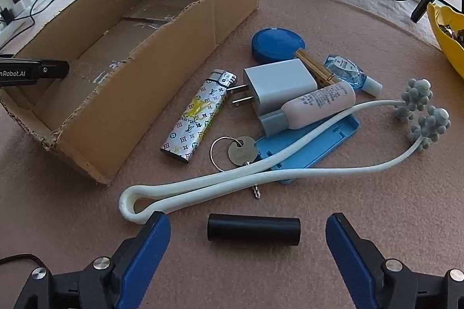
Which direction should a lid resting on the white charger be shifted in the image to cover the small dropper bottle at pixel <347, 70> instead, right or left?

right

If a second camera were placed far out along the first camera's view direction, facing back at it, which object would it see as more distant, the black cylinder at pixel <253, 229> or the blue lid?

the black cylinder

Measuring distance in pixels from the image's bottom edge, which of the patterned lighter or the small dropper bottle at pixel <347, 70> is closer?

the patterned lighter

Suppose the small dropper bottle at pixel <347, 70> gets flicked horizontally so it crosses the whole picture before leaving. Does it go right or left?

left

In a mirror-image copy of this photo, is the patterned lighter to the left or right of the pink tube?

right

